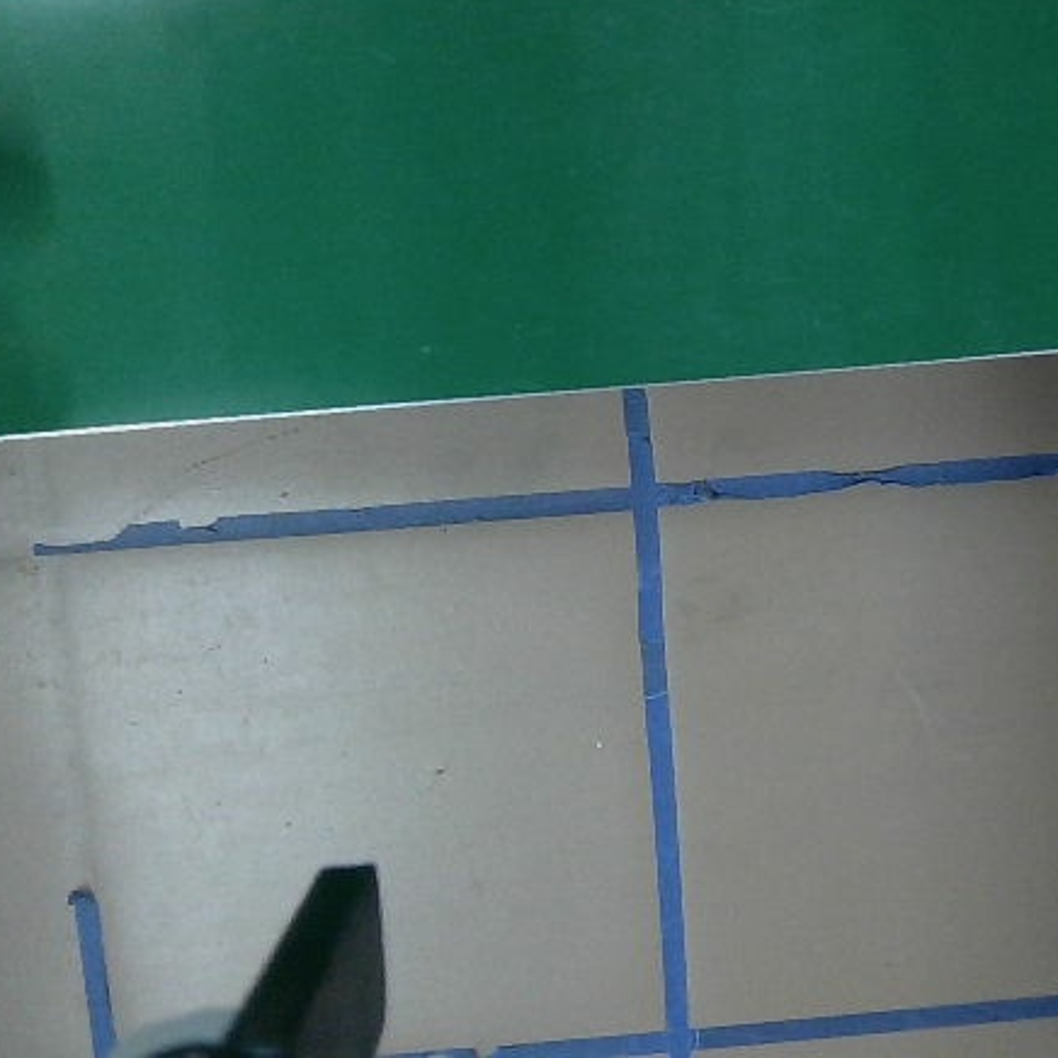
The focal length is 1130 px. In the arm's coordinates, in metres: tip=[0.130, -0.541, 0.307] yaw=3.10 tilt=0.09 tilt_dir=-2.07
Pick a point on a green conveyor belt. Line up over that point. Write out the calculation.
Green conveyor belt: pixel (809, 149)
Going straight down, the gripper lands at: (637, 589)
Gap right in the image ≈ 0.059 m
Gap up in the image ≈ 0.161 m
Image right, in the arm's axes = (cos(yaw), sin(yaw)) = (cos(3.10), sin(3.10)) = (-0.999, 0.042)
Image up, in the arm's axes = (-sin(yaw), cos(yaw)) = (-0.042, -0.999)
Move = gap right × image right + gap up × image up = 0.059 × (-0.999, 0.042) + 0.161 × (-0.042, -0.999) = (-0.066, -0.158) m
New position = tip + move = (0.130, -0.541) + (-0.066, -0.158) = (0.064, -0.699) m
Distance to move = √((-0.066)² + (-0.158)²) = 0.171 m
Lined up before moving (within 0.02 m)? 0.171 ≥ 0.02, so no
